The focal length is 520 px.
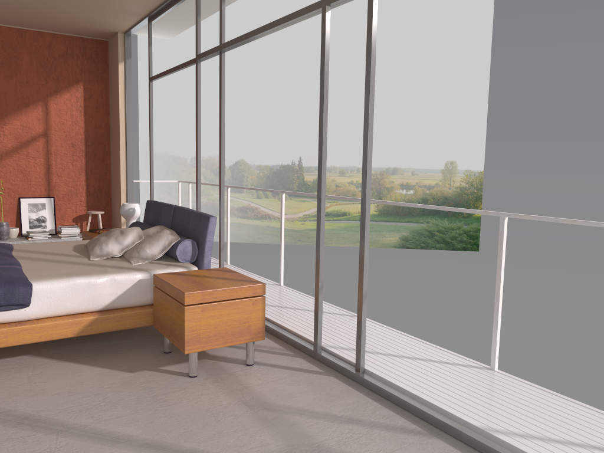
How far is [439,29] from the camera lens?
22811 millimetres

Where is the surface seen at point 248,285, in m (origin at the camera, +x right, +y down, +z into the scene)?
(-0.35, 0.39, 3.41)

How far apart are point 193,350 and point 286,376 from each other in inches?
24.3

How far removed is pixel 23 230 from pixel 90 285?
15.0 feet

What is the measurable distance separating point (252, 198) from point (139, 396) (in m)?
21.8

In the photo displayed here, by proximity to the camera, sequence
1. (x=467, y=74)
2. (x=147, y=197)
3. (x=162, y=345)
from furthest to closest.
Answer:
1. (x=147, y=197)
2. (x=467, y=74)
3. (x=162, y=345)

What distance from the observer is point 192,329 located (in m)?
3.22

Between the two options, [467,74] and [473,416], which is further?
[467,74]

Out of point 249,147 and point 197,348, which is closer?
point 197,348

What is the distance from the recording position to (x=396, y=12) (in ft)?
75.3

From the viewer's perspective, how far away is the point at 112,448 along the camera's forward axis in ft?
8.10

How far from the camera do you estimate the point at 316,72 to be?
2363cm

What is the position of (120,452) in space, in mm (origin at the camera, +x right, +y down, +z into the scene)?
(-845, 1053, 2436)

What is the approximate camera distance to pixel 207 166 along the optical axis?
24.7 m

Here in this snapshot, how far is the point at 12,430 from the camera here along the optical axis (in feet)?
8.58

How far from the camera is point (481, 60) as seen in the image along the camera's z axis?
22.8 metres

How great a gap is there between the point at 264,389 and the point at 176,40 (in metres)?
23.8

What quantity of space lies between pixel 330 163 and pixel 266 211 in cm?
370

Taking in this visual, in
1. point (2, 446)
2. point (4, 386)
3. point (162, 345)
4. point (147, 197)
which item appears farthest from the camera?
point (147, 197)

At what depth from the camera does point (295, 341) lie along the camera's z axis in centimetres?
387

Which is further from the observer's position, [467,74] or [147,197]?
[147,197]

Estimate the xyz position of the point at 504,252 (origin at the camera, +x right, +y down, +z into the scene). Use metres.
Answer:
(1.25, 0.16, 3.24)

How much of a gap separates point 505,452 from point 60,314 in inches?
110
